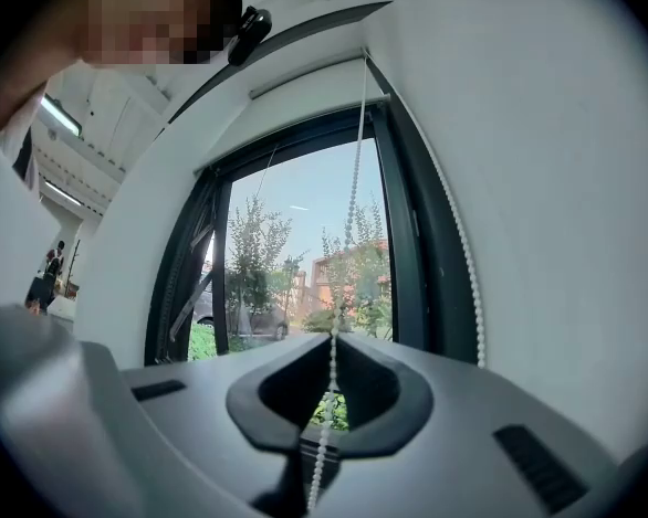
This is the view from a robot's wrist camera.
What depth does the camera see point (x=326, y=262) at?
0.458 m

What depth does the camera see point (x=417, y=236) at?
0.216 m

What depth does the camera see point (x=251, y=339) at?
0.545 m

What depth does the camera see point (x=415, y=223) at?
0.224 m

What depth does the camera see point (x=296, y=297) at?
0.487 m

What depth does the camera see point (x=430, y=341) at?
0.170 m

